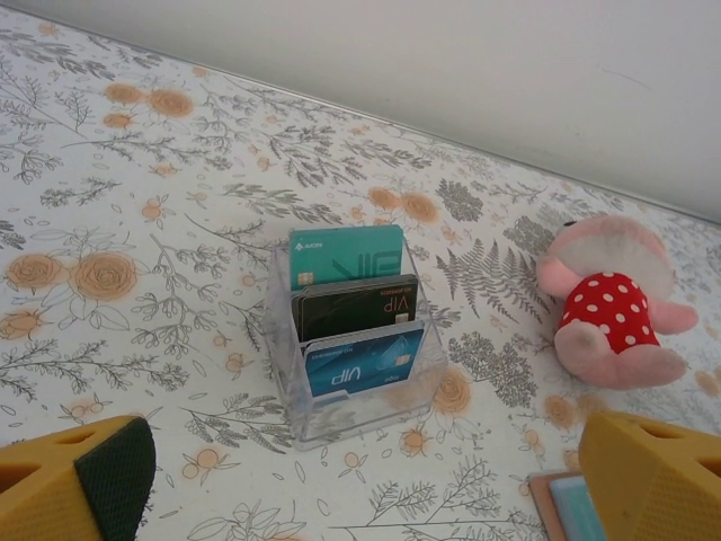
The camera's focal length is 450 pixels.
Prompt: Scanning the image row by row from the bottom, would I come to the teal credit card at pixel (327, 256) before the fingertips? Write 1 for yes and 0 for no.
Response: 0.

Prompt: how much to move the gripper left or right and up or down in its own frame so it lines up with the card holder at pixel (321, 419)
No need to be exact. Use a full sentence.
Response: In the tool frame, pointing the fingers straight at the card holder at pixel (321, 419) calls for a shift of 25 millimeters to the left and 136 millimeters down.

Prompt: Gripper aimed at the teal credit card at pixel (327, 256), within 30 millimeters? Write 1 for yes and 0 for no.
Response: 0

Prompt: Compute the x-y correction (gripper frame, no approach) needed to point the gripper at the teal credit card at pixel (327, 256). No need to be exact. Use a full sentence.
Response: The sideways and vertical offset from the gripper's axis to the teal credit card at pixel (327, 256) is 23 millimeters to the left and 47 millimeters down.

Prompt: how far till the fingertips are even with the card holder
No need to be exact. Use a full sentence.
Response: The fingertips would draw even with the card holder after a forward move of 146 millimeters.

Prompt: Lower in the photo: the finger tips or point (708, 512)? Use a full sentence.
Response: In the photo, point (708, 512) appears lower than the finger tips.

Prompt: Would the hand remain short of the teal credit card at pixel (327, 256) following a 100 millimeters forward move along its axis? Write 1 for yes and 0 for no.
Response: 1

